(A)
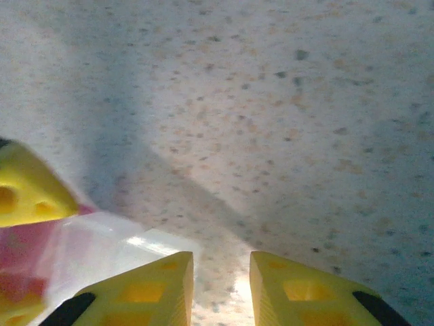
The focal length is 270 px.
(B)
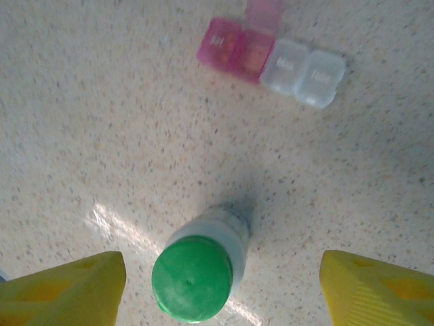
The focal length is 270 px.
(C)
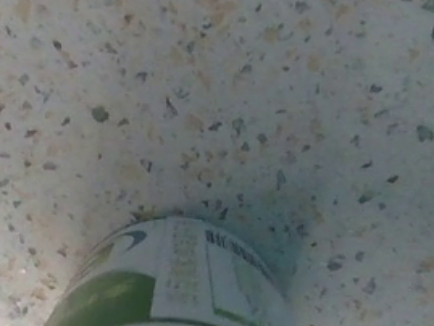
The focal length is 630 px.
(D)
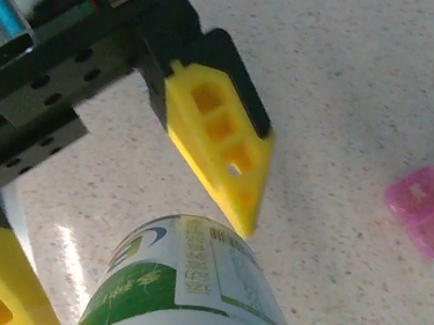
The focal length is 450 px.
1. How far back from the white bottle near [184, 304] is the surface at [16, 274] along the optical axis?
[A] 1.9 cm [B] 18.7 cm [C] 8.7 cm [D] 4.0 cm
C
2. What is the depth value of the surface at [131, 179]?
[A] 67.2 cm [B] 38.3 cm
B
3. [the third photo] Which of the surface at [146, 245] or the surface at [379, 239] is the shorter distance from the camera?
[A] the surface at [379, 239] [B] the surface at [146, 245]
B
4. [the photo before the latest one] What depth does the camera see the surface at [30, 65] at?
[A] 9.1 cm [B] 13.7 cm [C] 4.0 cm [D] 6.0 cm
B
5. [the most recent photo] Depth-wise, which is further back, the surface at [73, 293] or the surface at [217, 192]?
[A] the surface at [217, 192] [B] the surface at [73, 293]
B
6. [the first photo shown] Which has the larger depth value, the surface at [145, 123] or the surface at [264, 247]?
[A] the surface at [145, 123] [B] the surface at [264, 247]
A
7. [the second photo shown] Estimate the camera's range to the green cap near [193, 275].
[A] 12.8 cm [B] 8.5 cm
A
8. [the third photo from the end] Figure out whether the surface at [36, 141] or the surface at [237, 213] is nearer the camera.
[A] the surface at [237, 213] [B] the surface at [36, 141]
A
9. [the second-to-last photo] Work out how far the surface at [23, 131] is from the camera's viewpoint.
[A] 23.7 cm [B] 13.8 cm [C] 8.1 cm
B
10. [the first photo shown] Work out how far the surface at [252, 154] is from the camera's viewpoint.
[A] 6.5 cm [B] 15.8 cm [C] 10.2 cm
C
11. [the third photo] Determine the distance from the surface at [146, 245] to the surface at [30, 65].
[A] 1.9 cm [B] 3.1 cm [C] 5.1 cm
C
